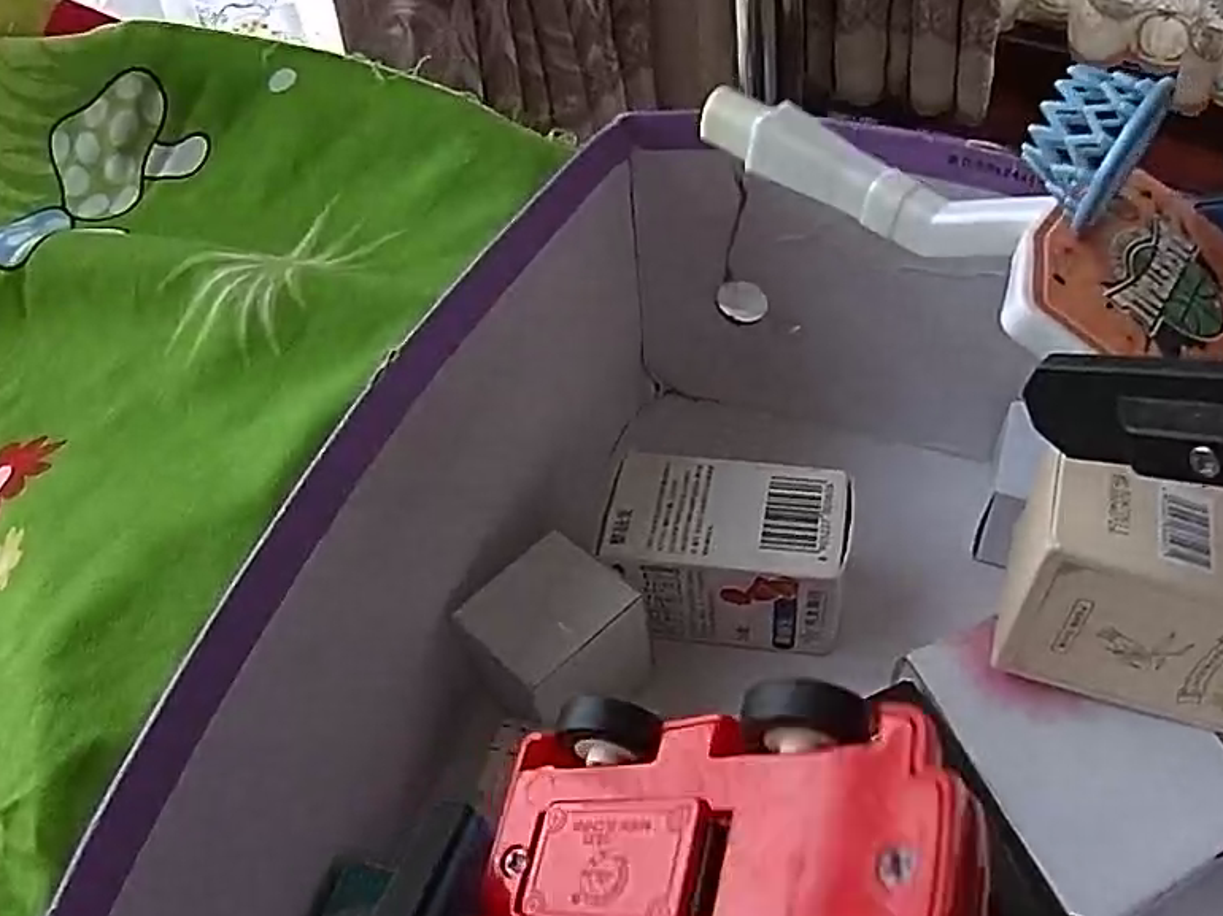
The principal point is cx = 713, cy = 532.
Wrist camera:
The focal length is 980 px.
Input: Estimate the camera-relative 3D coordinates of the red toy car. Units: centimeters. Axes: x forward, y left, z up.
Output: (7.9, -0.5, -2.7)
